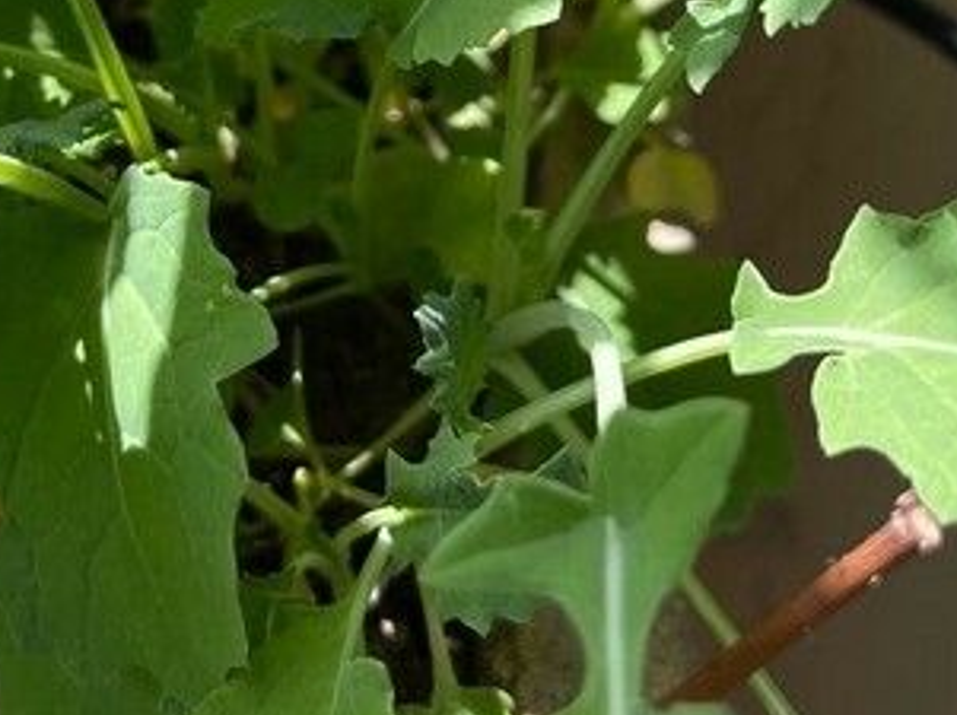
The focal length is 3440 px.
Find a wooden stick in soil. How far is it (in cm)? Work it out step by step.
Position in the image: (815, 602)
Edges: (666, 700), (929, 516)
Apparent size = sqrt((929 - 666)**2 + (700 - 516)**2) = 321 px
Actual size ~ 4.0 cm
Distance = focal length * actual size / apparent size = 3440 * 4.0 / 321 = 42.9 cm
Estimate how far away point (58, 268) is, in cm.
47.0
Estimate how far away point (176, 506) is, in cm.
43.8
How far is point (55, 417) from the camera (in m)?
0.46
